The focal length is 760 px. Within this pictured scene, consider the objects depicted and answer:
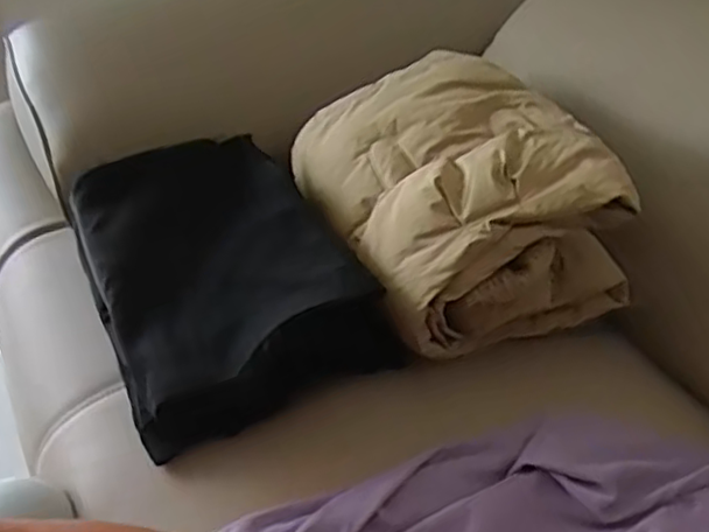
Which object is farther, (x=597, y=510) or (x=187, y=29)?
(x=187, y=29)

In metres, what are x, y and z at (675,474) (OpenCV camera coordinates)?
(0.238, 0.154, 0.563)

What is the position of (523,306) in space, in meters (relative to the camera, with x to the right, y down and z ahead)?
(0.140, 0.033, 0.630)

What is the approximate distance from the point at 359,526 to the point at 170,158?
363 millimetres

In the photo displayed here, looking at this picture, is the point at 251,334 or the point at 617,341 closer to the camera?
the point at 251,334

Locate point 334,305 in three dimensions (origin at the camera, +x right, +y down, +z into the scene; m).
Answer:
(-0.015, 0.029, 0.571)

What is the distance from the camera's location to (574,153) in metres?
0.64

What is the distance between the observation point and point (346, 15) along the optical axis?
1.03 m

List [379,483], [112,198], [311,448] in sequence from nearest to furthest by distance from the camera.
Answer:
[379,483], [311,448], [112,198]

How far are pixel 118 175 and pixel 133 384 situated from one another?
208mm

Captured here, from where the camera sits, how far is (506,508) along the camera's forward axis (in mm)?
537

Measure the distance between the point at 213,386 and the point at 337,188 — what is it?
244mm

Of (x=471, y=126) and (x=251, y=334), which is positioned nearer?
(x=251, y=334)

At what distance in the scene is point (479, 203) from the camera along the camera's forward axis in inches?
23.98

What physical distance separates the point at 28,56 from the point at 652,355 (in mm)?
743

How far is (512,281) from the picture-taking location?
61.5 centimetres

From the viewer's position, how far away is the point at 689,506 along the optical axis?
543 millimetres

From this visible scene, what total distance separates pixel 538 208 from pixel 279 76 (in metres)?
0.63

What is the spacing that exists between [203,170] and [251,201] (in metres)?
0.05

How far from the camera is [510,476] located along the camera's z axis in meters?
0.55

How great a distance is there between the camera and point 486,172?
623mm

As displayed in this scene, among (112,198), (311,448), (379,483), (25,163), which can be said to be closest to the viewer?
(379,483)

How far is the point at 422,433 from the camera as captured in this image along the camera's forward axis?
25.97 inches
